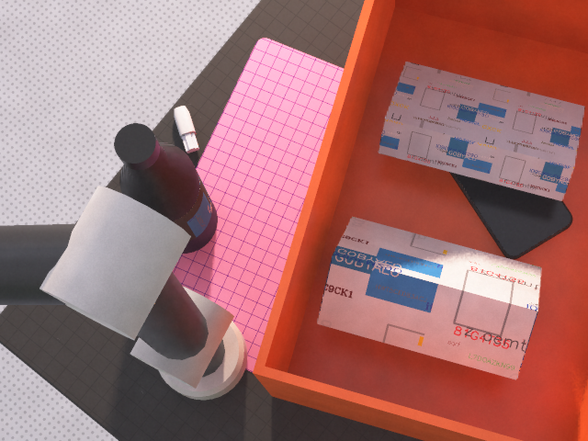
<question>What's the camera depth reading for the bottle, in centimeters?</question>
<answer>Approximately 92.4 centimeters.</answer>
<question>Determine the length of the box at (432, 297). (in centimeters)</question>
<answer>Approximately 16.4 centimeters.</answer>
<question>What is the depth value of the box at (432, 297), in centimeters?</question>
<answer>Approximately 96.0 centimeters.</answer>
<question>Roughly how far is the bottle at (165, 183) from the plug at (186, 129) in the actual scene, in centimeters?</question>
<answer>Approximately 18.4 centimeters.</answer>
